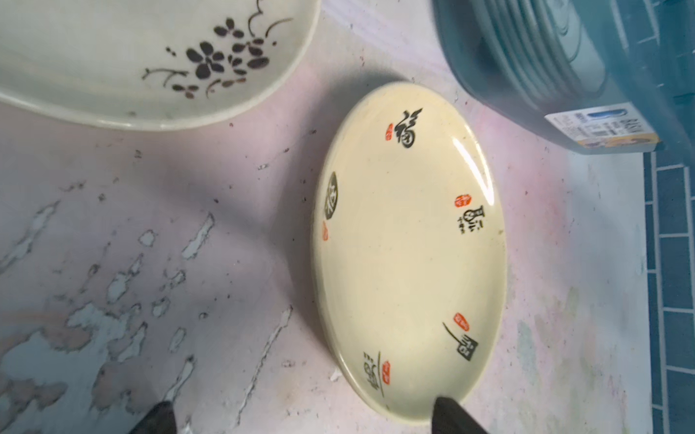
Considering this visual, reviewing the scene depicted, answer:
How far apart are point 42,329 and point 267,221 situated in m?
0.074

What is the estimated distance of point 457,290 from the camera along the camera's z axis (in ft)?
0.697

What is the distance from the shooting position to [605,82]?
0.598 feet

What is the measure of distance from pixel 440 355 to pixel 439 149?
0.362ft

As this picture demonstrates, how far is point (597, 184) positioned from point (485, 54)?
0.346 meters

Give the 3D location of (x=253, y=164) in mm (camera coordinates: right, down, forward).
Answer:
(-37, -19, 124)

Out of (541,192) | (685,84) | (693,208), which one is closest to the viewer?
(541,192)

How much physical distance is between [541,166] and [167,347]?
340 mm

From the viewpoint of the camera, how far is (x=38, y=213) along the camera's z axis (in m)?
0.078

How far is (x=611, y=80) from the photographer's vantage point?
181 mm

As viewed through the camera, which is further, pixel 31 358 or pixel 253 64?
pixel 253 64

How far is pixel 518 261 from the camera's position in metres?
0.283

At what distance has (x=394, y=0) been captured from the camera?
0.195 m

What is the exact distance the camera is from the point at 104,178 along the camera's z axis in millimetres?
89

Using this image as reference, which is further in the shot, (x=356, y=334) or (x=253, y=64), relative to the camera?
(x=356, y=334)

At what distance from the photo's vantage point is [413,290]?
0.185m

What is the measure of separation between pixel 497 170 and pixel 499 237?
2.58 inches

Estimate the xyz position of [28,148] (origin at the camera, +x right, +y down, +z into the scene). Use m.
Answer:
(-0.085, -0.017, 0.077)

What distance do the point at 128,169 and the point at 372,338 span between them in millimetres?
124

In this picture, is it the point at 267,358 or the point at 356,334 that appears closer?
the point at 267,358

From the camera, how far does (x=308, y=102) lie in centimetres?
14.5

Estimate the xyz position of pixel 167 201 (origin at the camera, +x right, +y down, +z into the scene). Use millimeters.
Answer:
(-60, -5, 101)

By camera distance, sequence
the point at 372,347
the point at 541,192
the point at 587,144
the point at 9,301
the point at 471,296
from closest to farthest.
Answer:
the point at 9,301 < the point at 372,347 < the point at 471,296 < the point at 587,144 < the point at 541,192
